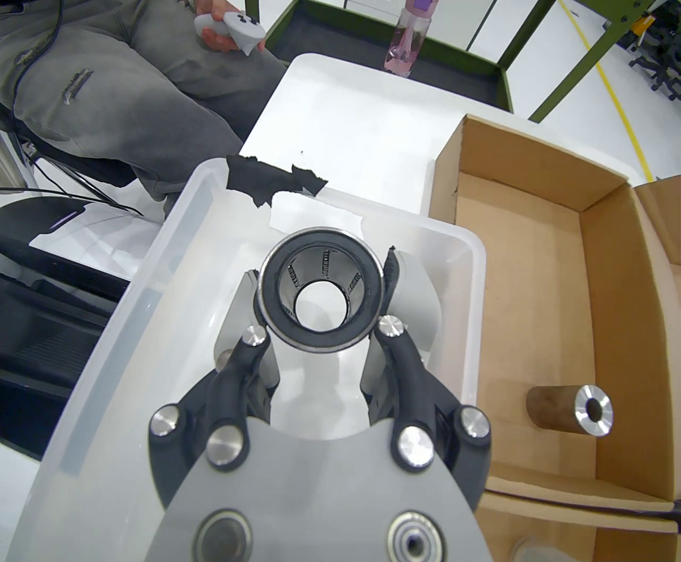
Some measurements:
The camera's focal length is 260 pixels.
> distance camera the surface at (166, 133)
about 38.6 centimetres
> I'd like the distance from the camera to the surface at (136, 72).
about 36.1 centimetres
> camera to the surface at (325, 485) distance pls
about 5.1 centimetres
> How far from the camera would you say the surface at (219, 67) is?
about 44.5 centimetres
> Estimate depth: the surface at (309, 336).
about 10.1 centimetres
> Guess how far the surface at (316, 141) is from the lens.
about 31.6 centimetres
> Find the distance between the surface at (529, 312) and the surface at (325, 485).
about 29.3 centimetres
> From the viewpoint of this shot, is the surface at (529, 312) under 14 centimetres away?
no
